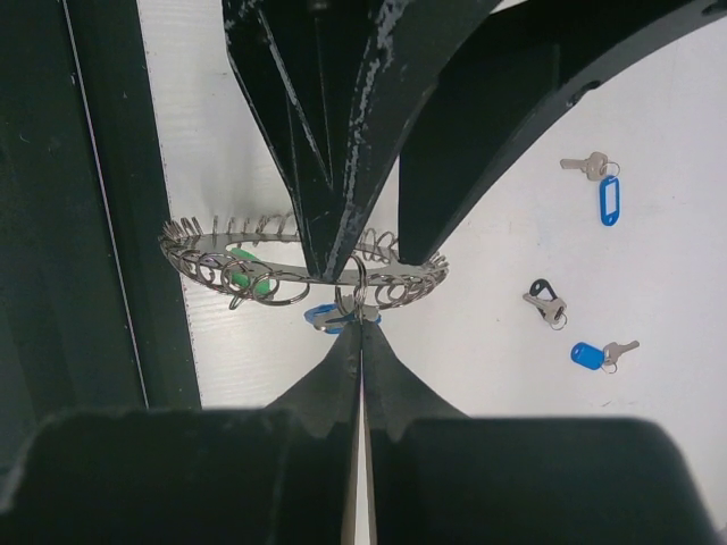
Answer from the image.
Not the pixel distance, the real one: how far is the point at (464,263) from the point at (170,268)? 227 mm
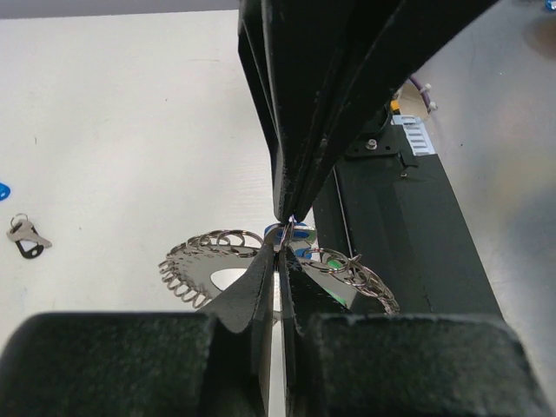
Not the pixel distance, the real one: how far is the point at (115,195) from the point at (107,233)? 50 mm
